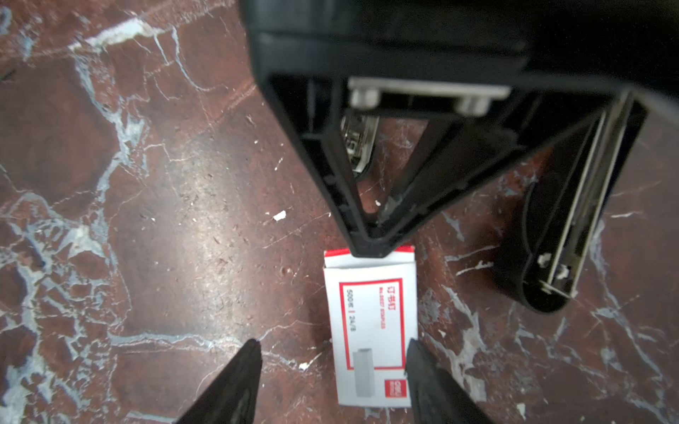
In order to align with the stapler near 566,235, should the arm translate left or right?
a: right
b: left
a
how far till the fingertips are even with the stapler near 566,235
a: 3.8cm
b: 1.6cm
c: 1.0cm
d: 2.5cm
a
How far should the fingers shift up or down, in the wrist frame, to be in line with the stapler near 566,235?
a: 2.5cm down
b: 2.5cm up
b
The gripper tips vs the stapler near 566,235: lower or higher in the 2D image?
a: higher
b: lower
b
